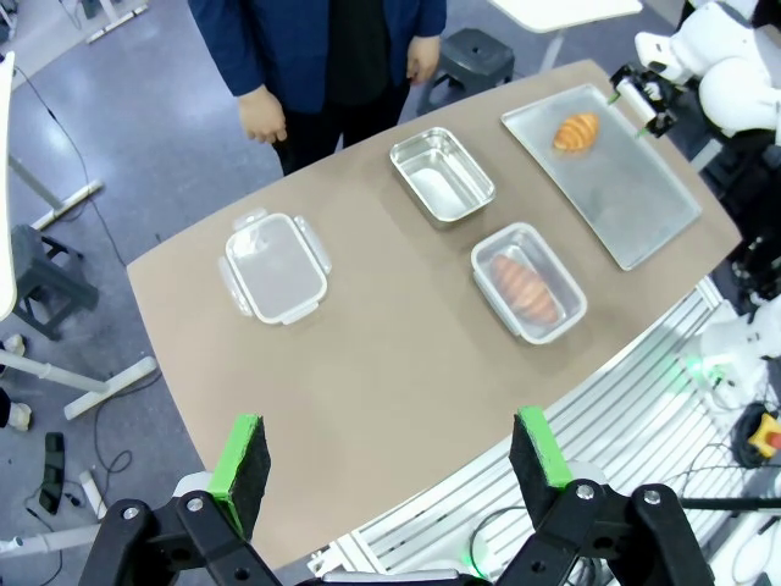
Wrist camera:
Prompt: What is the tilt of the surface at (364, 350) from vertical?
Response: 90°.

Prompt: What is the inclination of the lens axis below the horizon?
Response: 70°.

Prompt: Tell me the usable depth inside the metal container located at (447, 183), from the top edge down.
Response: 2 inches.

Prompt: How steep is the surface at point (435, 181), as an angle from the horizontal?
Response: 1°.

